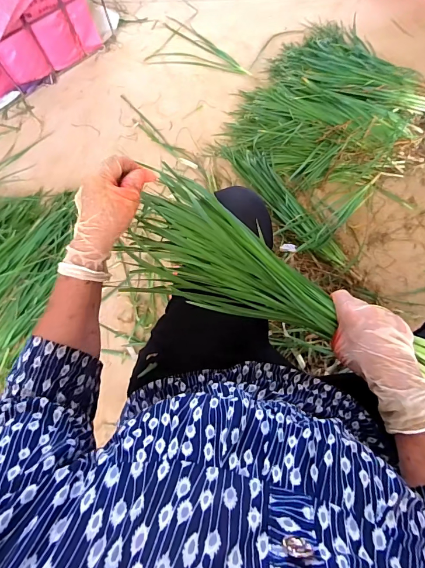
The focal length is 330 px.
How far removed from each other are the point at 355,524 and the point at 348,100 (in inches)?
43.02

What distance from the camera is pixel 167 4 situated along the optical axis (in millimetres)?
1364

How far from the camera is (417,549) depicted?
23.7cm

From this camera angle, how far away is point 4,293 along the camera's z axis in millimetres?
895

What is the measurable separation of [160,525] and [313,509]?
100 mm

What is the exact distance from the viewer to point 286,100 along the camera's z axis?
3.426 ft

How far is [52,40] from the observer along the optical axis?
3.720 ft

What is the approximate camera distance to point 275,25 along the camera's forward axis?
4.185 ft

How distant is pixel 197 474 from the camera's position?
0.242 metres

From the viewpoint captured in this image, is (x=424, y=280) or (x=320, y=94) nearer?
(x=424, y=280)

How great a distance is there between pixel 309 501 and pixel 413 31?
1.675 m

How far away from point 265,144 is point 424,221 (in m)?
0.549

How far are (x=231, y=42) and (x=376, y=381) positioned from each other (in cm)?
141.0

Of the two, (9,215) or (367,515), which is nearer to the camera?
(367,515)

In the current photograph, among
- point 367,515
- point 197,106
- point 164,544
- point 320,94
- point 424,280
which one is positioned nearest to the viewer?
point 164,544

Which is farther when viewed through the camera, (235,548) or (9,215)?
(9,215)

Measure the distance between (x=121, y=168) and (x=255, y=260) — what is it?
21.8 centimetres

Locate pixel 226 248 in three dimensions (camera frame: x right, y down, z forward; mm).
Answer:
(20, -54, 468)

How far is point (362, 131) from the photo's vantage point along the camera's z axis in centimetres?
97.5

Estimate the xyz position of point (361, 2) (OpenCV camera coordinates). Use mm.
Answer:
(646, -1221, 1285)

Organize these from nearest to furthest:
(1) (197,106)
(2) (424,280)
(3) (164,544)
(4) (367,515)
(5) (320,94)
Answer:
(3) (164,544), (4) (367,515), (2) (424,280), (5) (320,94), (1) (197,106)

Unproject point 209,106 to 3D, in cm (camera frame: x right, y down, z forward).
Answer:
(-1.1, -66.4, 116.4)

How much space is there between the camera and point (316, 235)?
3.049 feet
